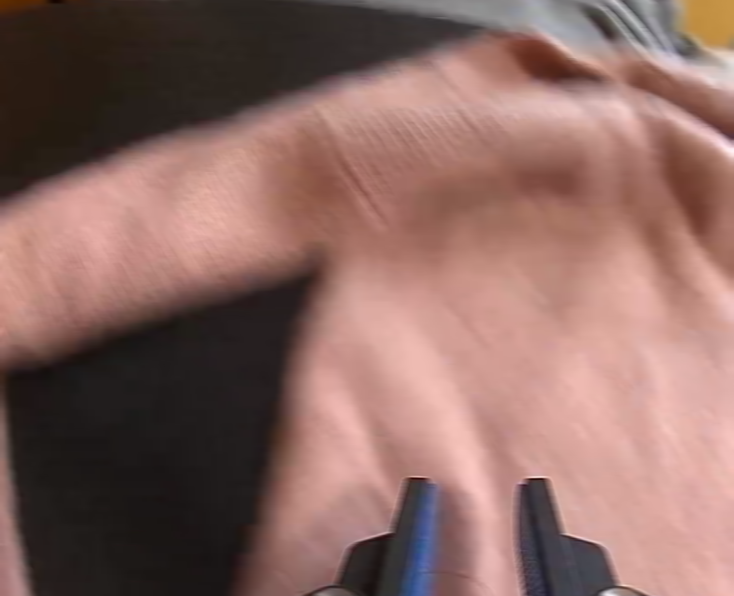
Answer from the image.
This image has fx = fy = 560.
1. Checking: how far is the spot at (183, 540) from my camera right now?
149 millimeters
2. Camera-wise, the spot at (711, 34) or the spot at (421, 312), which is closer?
the spot at (421, 312)
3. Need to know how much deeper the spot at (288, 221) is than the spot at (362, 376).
28 millimeters
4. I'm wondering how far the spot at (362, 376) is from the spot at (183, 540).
74 millimeters
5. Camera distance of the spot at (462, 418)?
156 millimeters
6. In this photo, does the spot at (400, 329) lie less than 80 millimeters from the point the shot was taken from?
no
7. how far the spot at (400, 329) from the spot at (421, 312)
10 millimeters
